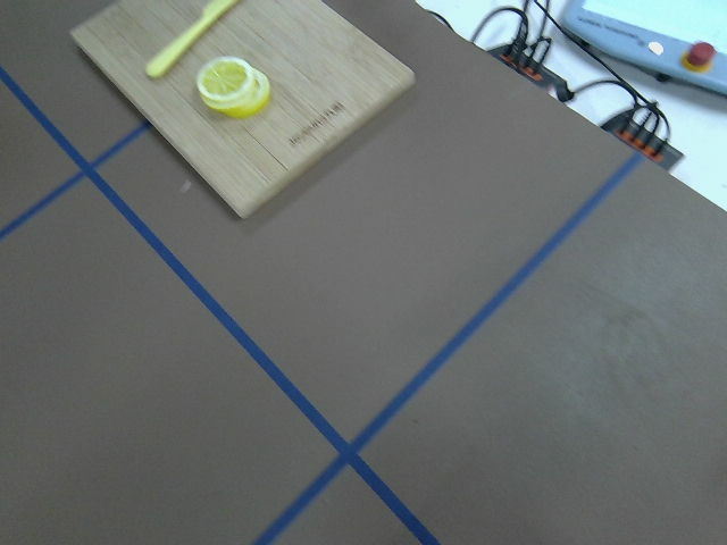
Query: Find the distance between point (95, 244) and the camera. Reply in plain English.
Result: 0.514 meters or so.
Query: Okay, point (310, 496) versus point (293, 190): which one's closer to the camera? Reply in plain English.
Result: That's point (310, 496).
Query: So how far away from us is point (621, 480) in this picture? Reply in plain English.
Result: It's 0.405 meters away.
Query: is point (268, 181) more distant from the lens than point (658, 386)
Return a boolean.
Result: True
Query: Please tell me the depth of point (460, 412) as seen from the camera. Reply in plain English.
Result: It's 0.432 meters away.
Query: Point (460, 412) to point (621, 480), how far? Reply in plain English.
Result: 0.131 meters or so.
